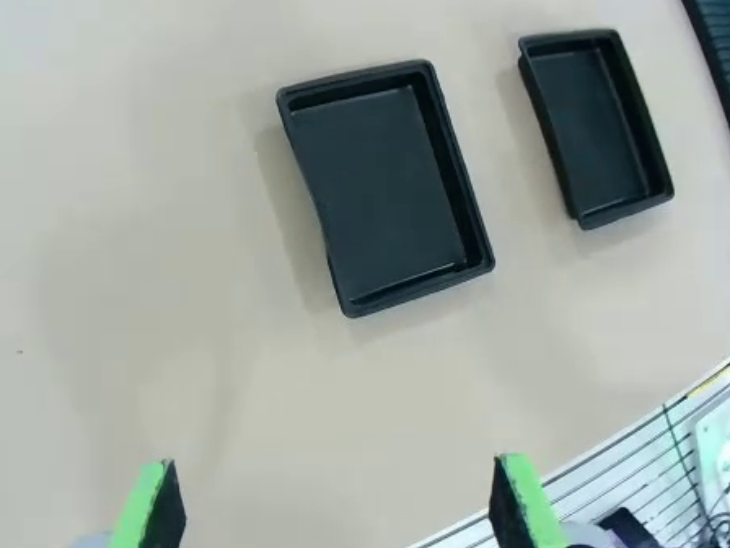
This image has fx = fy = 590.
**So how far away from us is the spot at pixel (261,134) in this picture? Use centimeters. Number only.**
46.7

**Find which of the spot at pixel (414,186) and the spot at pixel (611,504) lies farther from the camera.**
spot at pixel (611,504)

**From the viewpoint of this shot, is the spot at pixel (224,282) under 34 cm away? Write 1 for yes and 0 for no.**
0

